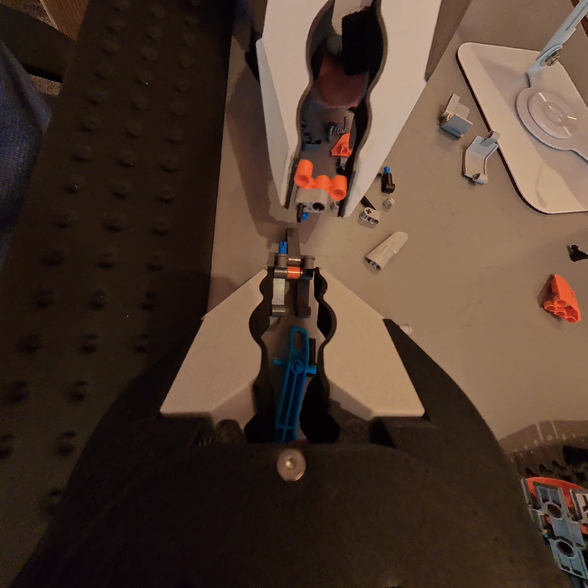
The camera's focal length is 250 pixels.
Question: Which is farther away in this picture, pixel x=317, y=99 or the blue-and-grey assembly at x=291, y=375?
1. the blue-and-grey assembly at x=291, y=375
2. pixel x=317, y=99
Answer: 2

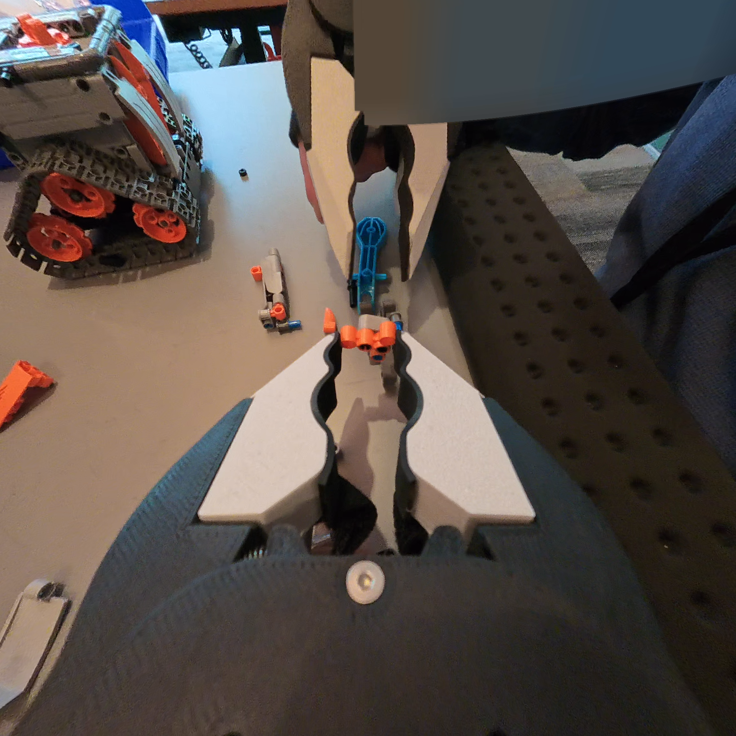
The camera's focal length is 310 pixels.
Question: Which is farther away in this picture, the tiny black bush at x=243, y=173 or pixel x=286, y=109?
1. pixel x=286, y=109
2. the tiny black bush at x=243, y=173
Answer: 1

